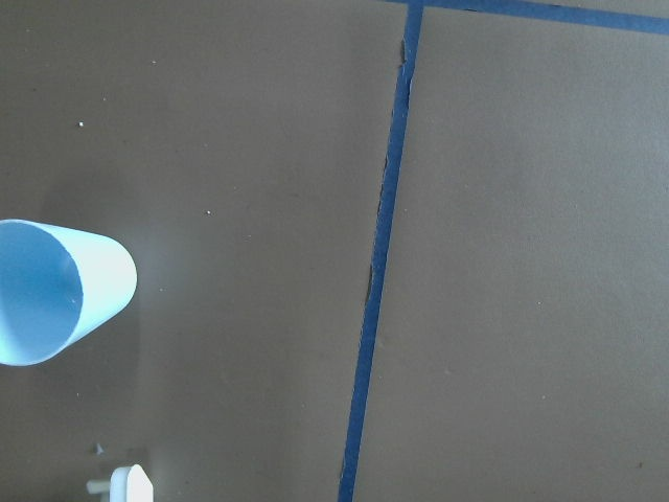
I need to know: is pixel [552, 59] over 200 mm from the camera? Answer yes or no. Yes.
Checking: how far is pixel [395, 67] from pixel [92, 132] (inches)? 8.2 in.
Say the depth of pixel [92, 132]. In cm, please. 32.8 cm.
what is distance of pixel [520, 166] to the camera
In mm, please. 316 mm.
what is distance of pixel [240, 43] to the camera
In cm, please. 32.0 cm.
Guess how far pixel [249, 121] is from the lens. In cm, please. 32.3 cm.
